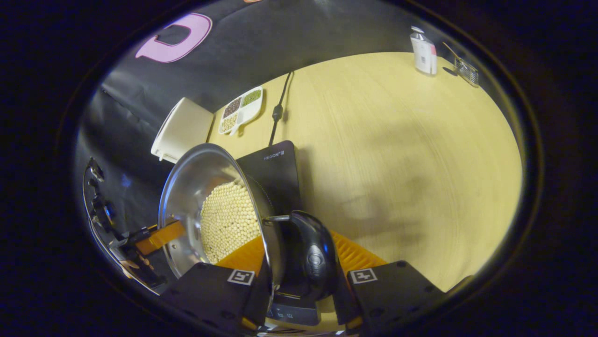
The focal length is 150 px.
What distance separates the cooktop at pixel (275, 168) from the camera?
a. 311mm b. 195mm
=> b
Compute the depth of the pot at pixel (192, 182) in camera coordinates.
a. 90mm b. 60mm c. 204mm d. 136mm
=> c
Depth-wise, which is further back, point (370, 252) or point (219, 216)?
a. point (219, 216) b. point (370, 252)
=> a
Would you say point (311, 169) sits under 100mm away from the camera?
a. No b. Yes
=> a
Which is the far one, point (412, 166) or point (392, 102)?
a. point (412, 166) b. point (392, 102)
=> b
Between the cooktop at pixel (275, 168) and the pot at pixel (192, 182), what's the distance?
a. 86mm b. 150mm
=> b
